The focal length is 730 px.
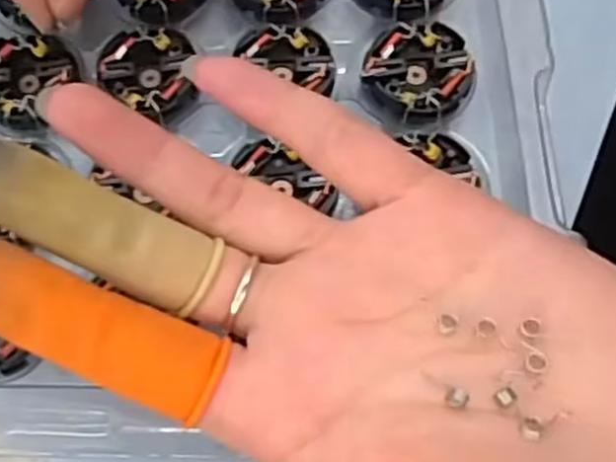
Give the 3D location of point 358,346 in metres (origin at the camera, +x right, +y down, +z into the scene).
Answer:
(0.010, 0.024, 0.154)

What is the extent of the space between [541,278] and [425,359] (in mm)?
29

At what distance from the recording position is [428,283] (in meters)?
0.161

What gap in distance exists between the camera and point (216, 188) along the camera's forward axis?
0.166m

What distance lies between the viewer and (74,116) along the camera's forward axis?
0.150 meters

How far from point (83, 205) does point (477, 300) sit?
0.084m

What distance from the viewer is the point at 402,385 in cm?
15.2

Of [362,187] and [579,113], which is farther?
[579,113]

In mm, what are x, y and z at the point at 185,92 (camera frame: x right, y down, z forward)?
(-38, -42, 221)

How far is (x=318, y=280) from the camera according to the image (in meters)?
0.158

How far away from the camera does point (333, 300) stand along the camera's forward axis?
15.6 cm

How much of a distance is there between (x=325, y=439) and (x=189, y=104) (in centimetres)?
11.5

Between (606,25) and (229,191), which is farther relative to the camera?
(606,25)

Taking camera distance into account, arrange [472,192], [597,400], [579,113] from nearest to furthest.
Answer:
[597,400], [472,192], [579,113]

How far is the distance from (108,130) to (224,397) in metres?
0.062

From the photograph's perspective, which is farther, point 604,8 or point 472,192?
point 604,8

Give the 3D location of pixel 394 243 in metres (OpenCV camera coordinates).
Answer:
(0.018, 0.003, 0.164)

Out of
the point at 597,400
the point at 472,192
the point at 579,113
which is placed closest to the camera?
the point at 597,400

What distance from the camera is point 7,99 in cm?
21.5

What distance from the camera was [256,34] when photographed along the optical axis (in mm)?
227

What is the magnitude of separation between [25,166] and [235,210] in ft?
0.156

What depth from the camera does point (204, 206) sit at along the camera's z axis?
0.538 ft

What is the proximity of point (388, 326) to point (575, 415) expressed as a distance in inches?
1.49
